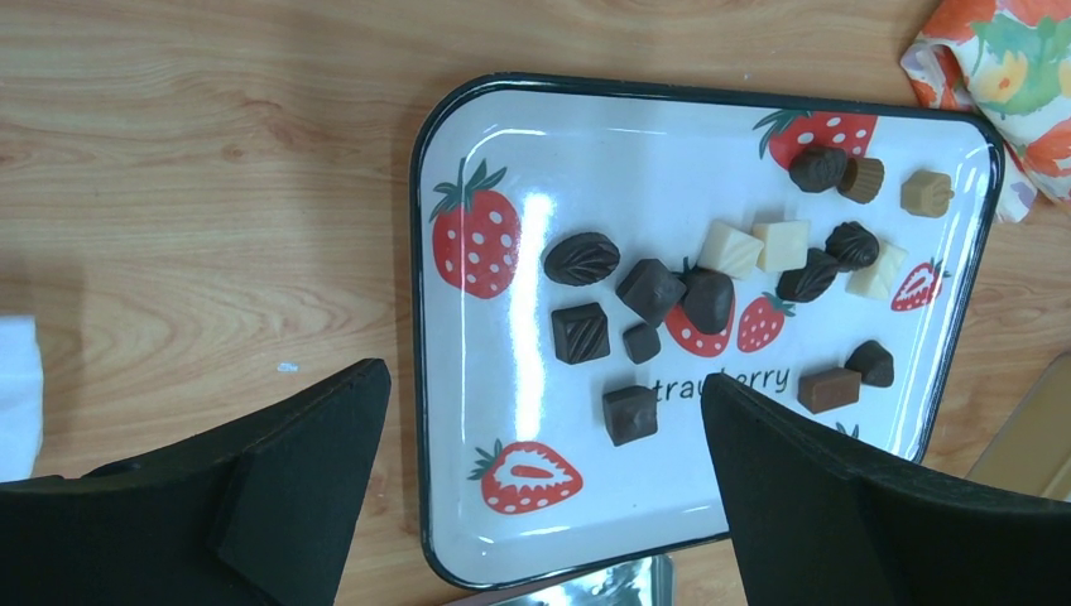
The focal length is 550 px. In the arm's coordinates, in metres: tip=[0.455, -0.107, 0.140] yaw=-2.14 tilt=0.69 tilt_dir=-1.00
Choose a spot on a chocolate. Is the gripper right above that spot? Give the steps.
Chocolate: at (581, 259)
Spot straight below the gripper: (464, 287)
Gap right in the image ≈ 0.054 m
Gap up in the image ≈ 0.013 m
Image right, in the arm's axes = (cos(yaw), sin(yaw)) = (cos(-2.14), sin(-2.14)) = (-0.539, -0.842)
Image up, in the arm's axes = (-sin(yaw), cos(yaw)) = (0.842, -0.539)
Move = gap right × image right + gap up × image up = 0.054 × (-0.539, -0.842) + 0.013 × (0.842, -0.539) = (-0.018, -0.052) m
New position = tip + move = (0.455, -0.107) + (-0.018, -0.052) = (0.437, -0.159) m
Distance to move = √((-0.018)² + (-0.052)²) = 0.055 m
Lined up (within 0.02 m)? 0.055 ≥ 0.02, so no
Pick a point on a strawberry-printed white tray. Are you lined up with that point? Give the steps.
Strawberry-printed white tray: at (556, 158)
Spot straight below the gripper: (464, 287)
Gap right in the image ≈ 0.044 m
Gap up in the image ≈ 0.060 m
Image right, in the arm's axes = (cos(yaw), sin(yaw)) = (cos(-2.14), sin(-2.14)) = (-0.539, -0.842)
Image up, in the arm's axes = (-sin(yaw), cos(yaw)) = (0.842, -0.539)
Move = gap right × image right + gap up × image up = 0.044 × (-0.539, -0.842) + 0.060 × (0.842, -0.539) = (0.027, -0.069) m
New position = tip + move = (0.455, -0.107) + (0.027, -0.069) = (0.482, -0.176) m
Distance to move = √(0.027² + (-0.069)²) = 0.074 m
Lined up (within 0.02 m)? 0.074 ≥ 0.02, so no
